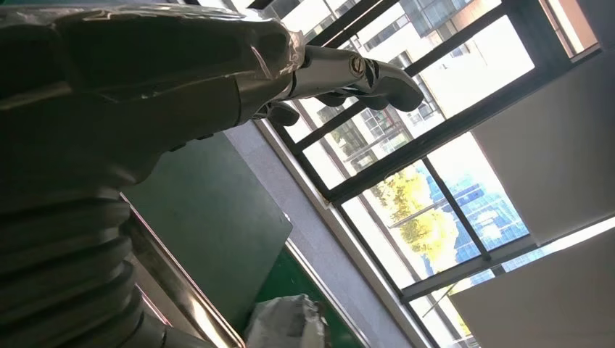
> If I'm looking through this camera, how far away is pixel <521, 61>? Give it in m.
2.40
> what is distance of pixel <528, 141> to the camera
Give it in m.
2.46
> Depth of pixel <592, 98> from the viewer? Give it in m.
2.26
